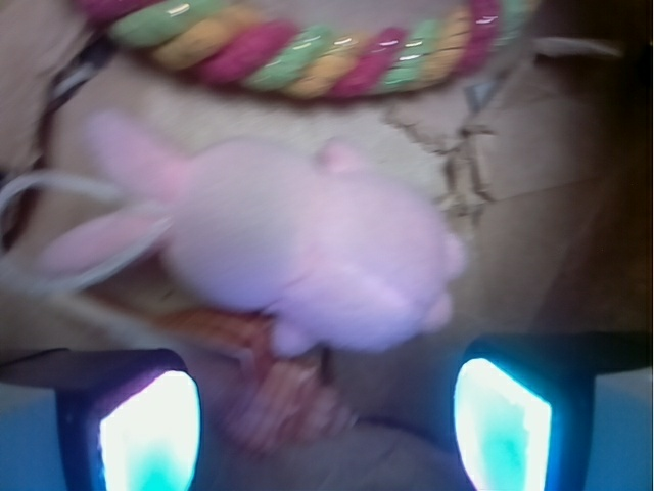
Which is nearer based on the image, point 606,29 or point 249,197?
point 249,197

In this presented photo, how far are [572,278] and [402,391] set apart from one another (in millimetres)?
68

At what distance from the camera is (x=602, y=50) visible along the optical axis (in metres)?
0.085

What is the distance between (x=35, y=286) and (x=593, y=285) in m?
0.169

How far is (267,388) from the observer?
0.084m

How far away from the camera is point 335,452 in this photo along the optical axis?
0.096 meters

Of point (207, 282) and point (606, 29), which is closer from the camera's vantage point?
point (207, 282)

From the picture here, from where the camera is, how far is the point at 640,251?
101 millimetres

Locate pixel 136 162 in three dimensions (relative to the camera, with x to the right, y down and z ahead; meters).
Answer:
(-0.043, -0.022, 0.082)

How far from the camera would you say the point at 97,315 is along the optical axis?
0.283ft

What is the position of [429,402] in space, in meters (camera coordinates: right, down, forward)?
(0.037, 0.048, 0.103)

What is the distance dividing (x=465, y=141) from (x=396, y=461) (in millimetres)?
100

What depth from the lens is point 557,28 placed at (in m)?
0.102

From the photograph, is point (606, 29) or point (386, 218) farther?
point (606, 29)

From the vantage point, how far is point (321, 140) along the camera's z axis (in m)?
0.098

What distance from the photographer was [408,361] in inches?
4.06

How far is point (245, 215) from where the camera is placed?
0.079m

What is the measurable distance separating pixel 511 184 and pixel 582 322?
0.052 m

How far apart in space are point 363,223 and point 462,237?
4.4cm

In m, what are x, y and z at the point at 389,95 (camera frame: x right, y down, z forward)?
(0.024, -0.046, 0.100)
